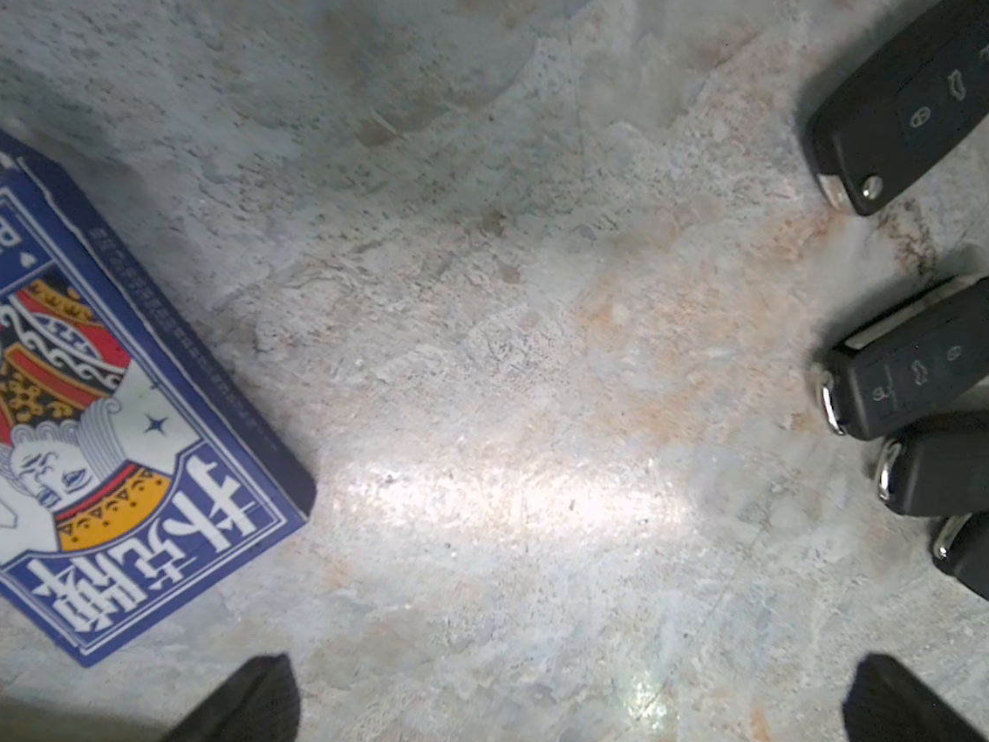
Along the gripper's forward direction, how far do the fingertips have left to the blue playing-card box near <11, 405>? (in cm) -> 3.6
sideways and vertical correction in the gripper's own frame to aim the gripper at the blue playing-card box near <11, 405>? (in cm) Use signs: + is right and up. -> [-11.0, 2.6]
